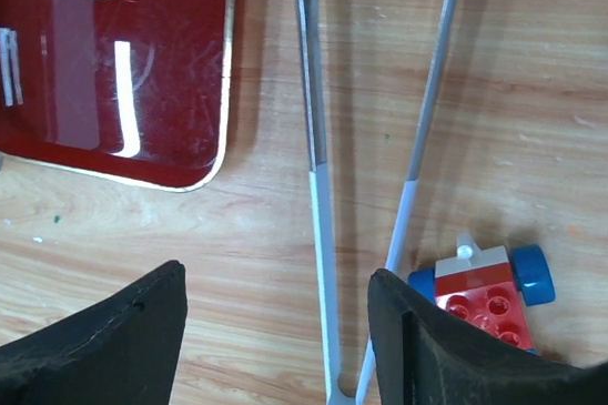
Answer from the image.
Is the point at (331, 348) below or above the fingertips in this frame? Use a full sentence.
The point at (331, 348) appears below the fingertips in the frame.
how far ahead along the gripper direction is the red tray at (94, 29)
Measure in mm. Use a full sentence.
The forward distance from the fingertips along the tool axis to the red tray at (94, 29) is 160 millimeters.
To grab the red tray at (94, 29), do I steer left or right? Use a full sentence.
In this image, the red tray at (94, 29) sits on the gripper's left.
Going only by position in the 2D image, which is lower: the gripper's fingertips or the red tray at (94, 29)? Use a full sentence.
In the 2D image, the gripper's fingertips appear lower than the red tray at (94, 29).
